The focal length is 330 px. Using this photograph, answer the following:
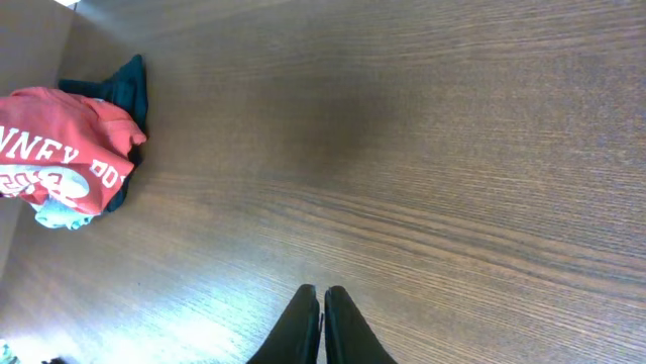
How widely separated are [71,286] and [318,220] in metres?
0.53

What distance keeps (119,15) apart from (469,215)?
0.78 meters

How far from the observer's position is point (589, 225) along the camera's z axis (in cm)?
22.2

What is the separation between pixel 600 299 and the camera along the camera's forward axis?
21.3 centimetres

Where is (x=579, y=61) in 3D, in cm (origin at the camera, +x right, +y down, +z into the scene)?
(19.4, -8.9, 24.2)

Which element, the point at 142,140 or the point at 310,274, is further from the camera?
the point at 142,140

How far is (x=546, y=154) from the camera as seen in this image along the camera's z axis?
0.797 feet

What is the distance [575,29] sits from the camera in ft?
0.81

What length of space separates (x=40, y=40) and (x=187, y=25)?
529mm

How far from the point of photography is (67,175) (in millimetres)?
472

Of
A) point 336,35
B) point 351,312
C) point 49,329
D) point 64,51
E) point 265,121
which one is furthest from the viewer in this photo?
point 64,51

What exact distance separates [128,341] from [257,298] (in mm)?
255

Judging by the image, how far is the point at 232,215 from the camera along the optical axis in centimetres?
40.2

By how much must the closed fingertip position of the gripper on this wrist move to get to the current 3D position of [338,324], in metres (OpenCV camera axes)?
(0.004, -0.005, -0.026)

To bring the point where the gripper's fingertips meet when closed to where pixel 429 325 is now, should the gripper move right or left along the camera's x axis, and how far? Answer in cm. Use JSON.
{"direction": "right", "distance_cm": 8.9}

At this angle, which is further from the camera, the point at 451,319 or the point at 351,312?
the point at 451,319

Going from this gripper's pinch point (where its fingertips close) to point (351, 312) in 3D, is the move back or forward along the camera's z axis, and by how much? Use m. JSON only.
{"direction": "back", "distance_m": 0.021}

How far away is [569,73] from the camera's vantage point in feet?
0.80

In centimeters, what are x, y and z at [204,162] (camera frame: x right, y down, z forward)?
(-15.8, -2.6, 44.8)

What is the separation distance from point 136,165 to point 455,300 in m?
0.51

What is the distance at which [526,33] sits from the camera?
265 mm

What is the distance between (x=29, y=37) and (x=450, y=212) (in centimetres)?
101.1

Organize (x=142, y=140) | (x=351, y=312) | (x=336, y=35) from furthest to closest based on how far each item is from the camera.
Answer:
1. (x=142, y=140)
2. (x=336, y=35)
3. (x=351, y=312)

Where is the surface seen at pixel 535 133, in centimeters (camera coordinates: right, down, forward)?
(16.5, -3.6, 24.9)

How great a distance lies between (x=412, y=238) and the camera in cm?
28.4

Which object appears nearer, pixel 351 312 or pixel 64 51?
pixel 351 312

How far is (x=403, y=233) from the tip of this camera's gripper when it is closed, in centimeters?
20.7
